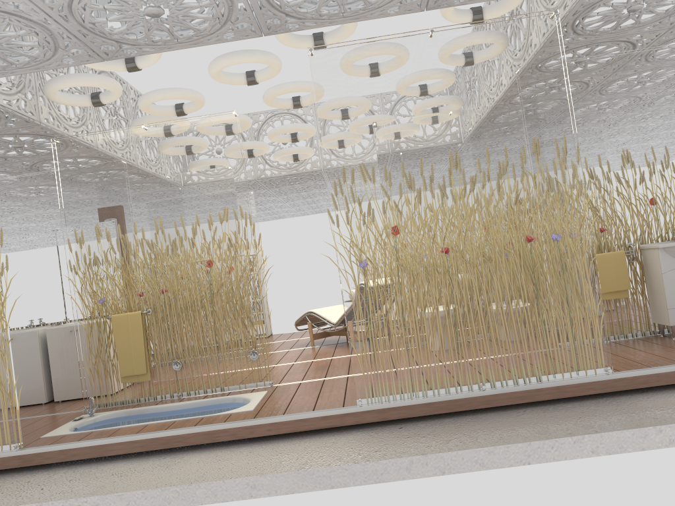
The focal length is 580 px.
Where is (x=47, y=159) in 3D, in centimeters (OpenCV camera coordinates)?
(-351, -113, 706)

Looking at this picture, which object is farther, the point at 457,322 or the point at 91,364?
the point at 91,364

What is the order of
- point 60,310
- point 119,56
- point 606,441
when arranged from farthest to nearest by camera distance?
1. point 60,310
2. point 119,56
3. point 606,441

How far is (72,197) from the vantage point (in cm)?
556

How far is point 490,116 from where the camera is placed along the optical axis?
13.6ft

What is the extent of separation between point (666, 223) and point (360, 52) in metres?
3.24

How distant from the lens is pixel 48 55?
4.17 m

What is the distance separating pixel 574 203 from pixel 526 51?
1.13m

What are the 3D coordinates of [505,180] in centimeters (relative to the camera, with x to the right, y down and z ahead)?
(119, -51, 413)

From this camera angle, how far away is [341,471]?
136 inches

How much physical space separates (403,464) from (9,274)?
5.50 meters

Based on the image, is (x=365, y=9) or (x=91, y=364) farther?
(x=91, y=364)

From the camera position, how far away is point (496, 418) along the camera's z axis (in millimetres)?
3981

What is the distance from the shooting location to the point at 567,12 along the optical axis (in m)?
4.77

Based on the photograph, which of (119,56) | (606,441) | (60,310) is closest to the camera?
(606,441)

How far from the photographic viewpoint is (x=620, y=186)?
532 centimetres

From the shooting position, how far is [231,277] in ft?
17.9

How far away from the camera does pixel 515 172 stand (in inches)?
163

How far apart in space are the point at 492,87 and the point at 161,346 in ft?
12.1

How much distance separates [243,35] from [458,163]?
1.84 meters

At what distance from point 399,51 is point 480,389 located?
247cm

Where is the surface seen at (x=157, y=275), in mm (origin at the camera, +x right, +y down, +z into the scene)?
(-1690, 208, 5500)
